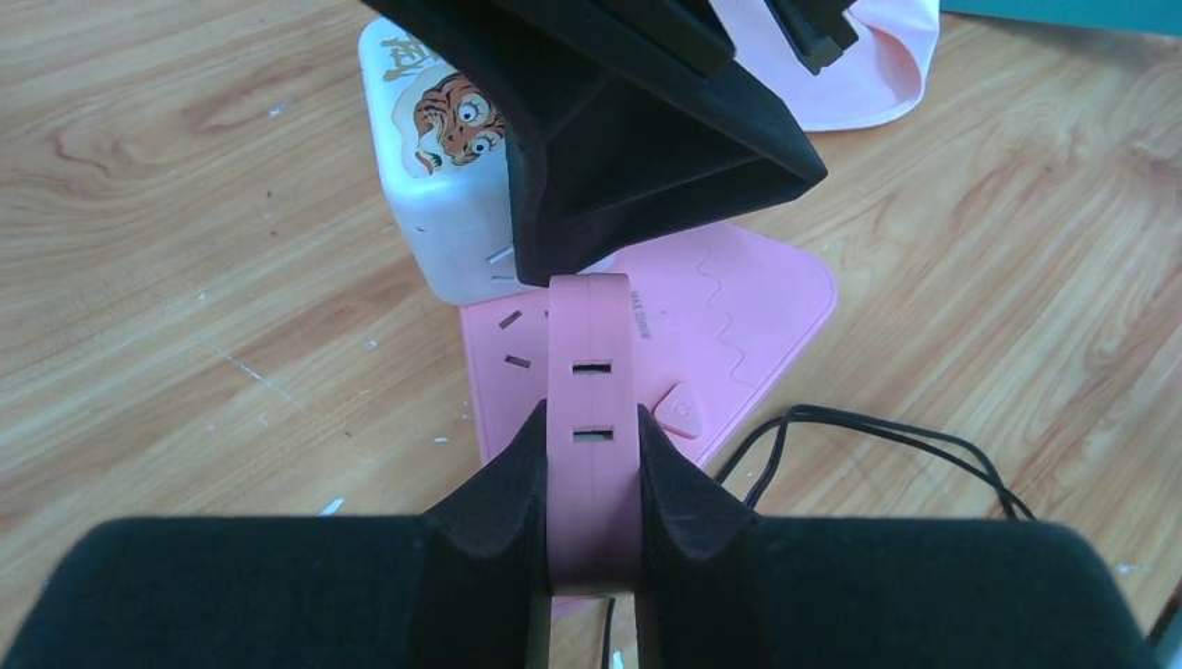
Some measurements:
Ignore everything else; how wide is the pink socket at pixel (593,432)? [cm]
Maybe 1.6 cm.
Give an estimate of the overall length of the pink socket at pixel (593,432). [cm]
My estimate is 5.8 cm.
